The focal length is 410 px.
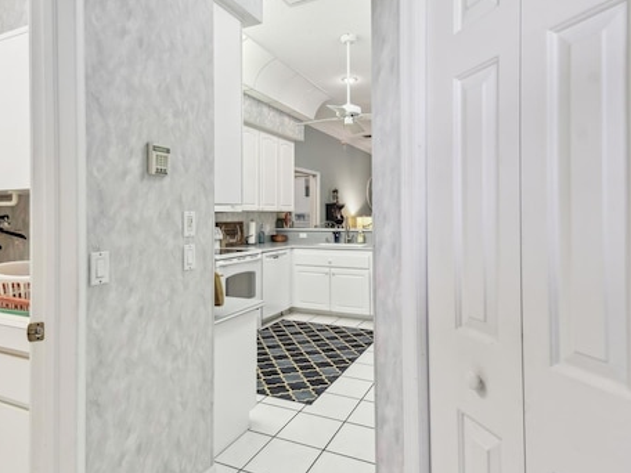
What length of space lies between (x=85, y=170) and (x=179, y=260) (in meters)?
0.60

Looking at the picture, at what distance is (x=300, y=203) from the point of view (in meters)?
7.15

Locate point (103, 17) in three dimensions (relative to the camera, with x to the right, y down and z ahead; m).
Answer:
(-0.74, -0.77, 1.42)

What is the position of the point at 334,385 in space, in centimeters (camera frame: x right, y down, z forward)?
(14, 111, 312)

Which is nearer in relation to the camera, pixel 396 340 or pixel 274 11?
pixel 396 340

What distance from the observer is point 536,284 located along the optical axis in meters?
0.77

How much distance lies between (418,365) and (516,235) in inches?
18.6

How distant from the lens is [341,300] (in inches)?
197

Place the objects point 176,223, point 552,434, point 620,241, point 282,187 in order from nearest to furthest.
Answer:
point 620,241 < point 552,434 < point 176,223 < point 282,187

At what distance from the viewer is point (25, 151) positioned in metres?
1.62

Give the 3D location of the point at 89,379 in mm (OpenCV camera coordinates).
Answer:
(-766, 484, 1433)

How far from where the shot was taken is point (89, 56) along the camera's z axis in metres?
1.38

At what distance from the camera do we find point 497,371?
88cm

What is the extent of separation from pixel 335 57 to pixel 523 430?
15.9 feet

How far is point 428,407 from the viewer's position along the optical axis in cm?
111

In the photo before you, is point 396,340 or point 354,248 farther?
point 354,248

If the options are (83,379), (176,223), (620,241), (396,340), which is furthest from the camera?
(176,223)

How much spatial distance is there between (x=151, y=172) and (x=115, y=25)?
54 cm

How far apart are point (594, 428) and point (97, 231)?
1.48 meters

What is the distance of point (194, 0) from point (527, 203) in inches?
69.9

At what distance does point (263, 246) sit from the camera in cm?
531

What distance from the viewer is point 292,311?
5.36 meters

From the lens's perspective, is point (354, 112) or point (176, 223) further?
point (354, 112)
